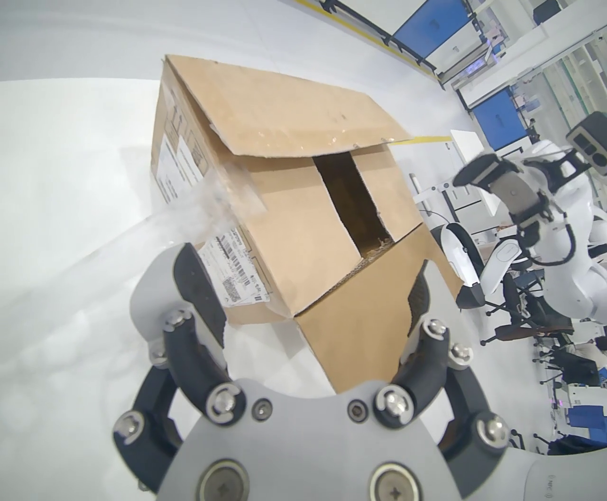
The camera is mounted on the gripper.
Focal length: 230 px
Input: The surface at (x=370, y=160) — depth (inches)? Answer in JSON.
Output: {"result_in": 12.0}
Input: Guess how far the surface at (x=318, y=298) is from the lens. Report lengths in inches. Answer in JSON.
Output: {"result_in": 8.0}
Input: What is the depth value of the surface at (x=433, y=269) (inches)? Answer in JSON.
Output: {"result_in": 4.5}
